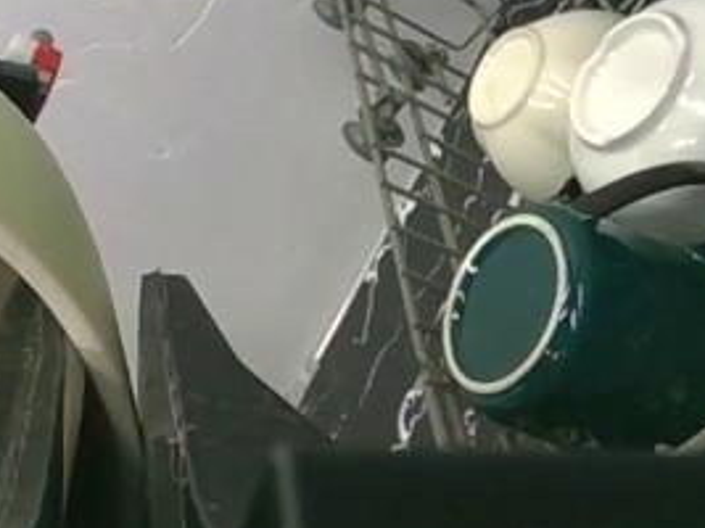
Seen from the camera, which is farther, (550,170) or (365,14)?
(365,14)

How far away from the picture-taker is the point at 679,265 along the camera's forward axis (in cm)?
44.1

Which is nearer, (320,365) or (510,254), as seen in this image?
(510,254)

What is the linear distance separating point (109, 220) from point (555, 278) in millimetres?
378

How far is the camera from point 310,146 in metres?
0.75

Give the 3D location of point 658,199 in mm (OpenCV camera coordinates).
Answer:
(111, -25, 456)

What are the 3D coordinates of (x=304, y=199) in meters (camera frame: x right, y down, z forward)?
(-0.034, -0.043, 0.765)

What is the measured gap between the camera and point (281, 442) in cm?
9.2

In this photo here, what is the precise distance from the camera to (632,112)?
468 mm

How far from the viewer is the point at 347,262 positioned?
2.522 feet

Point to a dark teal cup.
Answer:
(592, 326)

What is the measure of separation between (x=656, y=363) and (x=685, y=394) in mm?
17

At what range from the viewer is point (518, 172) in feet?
1.89

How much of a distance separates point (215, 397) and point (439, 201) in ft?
1.52

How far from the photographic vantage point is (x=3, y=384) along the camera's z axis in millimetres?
102

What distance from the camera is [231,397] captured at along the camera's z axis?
0.334 feet

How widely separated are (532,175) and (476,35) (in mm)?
167
